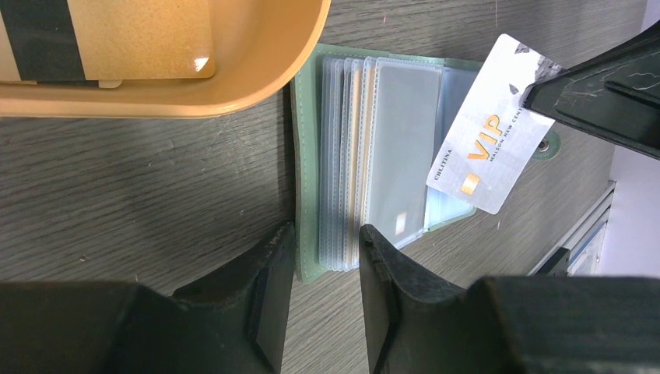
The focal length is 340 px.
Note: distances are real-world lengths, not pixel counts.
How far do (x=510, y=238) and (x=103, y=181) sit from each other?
329 mm

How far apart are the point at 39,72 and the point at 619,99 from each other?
9.34 inches

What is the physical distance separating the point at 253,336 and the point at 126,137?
74 mm

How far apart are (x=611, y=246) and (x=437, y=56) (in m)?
0.613

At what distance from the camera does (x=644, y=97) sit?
166 millimetres

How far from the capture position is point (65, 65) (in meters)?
0.084

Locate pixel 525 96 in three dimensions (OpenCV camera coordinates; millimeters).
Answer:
(104, -49, 177)

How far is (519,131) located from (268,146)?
0.137 meters

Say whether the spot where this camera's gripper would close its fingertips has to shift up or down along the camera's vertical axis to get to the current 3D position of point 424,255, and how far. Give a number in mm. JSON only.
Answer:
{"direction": "down", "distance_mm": 27}

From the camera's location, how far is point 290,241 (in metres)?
0.136

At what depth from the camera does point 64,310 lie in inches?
1.26

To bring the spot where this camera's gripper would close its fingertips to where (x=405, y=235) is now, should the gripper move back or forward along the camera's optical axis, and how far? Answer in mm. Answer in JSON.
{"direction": "forward", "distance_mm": 28}

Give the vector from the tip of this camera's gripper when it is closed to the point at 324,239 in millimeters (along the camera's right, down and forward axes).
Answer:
(0, 5, 3)

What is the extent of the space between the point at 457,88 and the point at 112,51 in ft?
0.571

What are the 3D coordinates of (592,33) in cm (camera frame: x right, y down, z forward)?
(26.3, -15.6, 33.3)

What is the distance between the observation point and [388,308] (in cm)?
7.2

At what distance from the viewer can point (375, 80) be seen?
133 mm

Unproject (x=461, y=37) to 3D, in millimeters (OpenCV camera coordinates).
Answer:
(78, -91, 199)

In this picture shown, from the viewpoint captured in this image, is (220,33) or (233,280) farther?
(220,33)

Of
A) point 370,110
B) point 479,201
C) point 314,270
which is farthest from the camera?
point 479,201

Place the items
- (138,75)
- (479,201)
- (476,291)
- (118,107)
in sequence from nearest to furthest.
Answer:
(476,291) → (118,107) → (138,75) → (479,201)

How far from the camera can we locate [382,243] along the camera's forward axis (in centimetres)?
11.5

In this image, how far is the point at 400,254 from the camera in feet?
0.342

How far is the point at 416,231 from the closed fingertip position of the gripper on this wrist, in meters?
0.062

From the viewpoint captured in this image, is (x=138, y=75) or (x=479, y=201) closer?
(x=138, y=75)

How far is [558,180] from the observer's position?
1.210 ft
